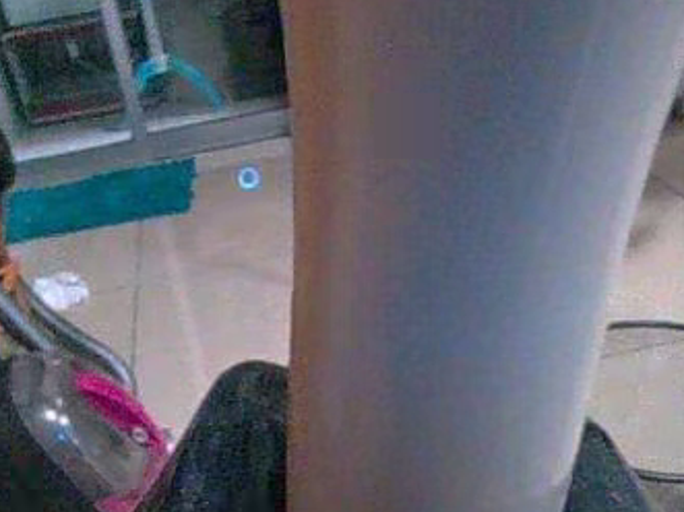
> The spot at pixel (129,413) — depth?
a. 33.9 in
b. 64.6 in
a
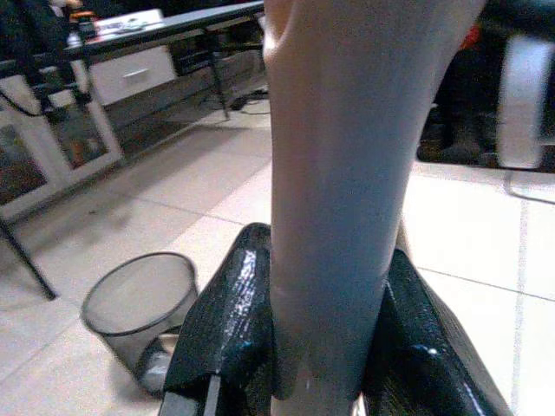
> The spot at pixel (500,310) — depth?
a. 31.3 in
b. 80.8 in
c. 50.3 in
a
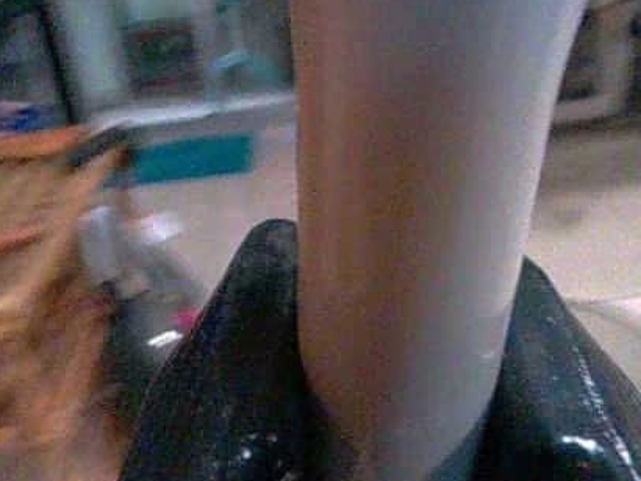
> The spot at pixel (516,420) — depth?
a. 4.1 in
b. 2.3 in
b
